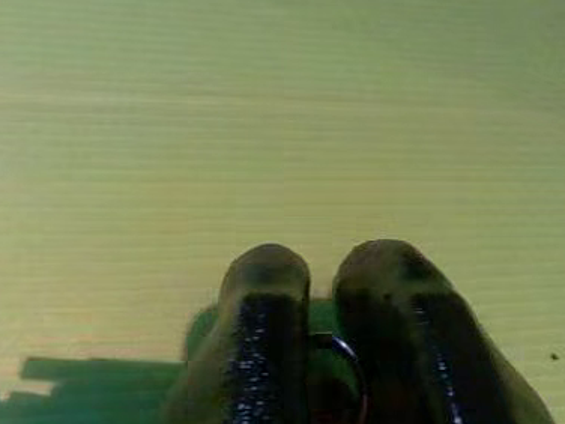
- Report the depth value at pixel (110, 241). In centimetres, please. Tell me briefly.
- Pixel (110, 241) has a depth from the camera of 12 cm.
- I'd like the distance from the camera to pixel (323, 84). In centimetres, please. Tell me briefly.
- From the lens, pixel (323, 84) is about 16 cm away.
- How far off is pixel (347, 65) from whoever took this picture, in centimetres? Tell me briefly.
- Along the camera's viewing axis, pixel (347, 65) is 16 cm out.
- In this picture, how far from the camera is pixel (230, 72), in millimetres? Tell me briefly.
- The camera sees pixel (230, 72) at a depth of 153 mm.
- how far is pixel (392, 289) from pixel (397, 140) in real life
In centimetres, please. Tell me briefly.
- Straight-line distance, pixel (397, 140) to pixel (392, 289): 6 cm.
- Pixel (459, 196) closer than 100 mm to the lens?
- No.
